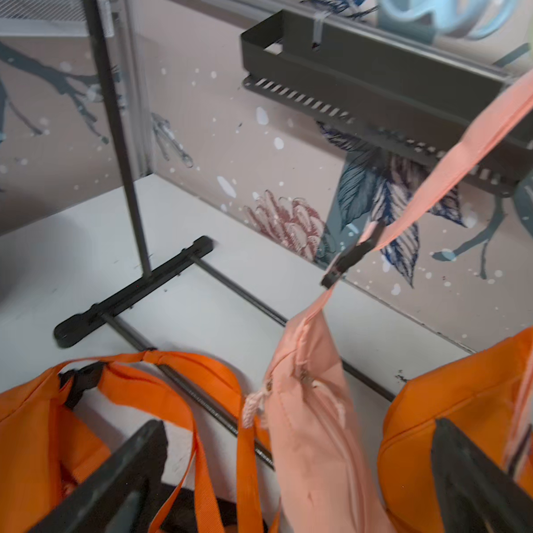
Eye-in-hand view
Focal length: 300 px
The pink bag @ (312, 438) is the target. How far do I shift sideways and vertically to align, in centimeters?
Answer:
Move 1.2 centimetres right and 18.5 centimetres down.
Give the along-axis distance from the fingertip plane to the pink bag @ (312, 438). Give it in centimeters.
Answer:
12.8 centimetres or so.
